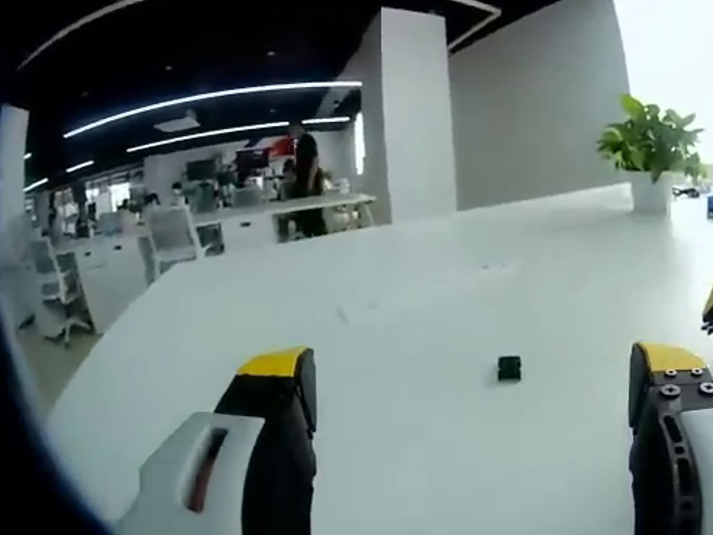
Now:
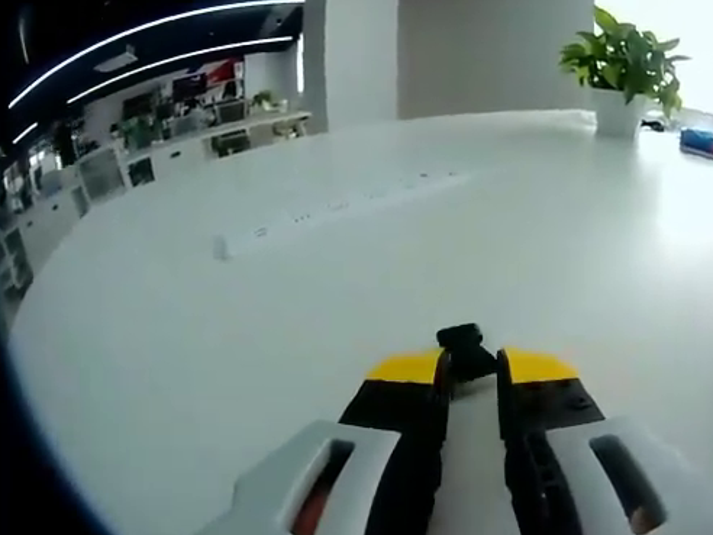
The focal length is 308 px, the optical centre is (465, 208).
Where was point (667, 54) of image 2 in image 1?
[687, 128]
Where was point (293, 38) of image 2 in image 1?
[350, 119]
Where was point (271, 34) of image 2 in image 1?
[329, 114]
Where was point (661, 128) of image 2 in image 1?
[696, 193]
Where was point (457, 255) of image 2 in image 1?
[506, 322]
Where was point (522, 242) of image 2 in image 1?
[549, 313]
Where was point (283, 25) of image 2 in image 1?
[340, 106]
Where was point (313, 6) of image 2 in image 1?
[370, 91]
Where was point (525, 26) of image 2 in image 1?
[568, 105]
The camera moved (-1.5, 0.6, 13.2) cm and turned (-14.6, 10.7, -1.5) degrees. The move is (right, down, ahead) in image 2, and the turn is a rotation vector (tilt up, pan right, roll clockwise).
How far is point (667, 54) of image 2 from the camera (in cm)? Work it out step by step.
Match in image 1: (687, 128)
Lens distortion: too large to triangulate
Depth ≈ 66.0 cm
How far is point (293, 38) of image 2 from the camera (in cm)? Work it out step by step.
Match in image 1: (350, 119)
Lens distortion: too large to triangulate
Depth ≈ 426.0 cm
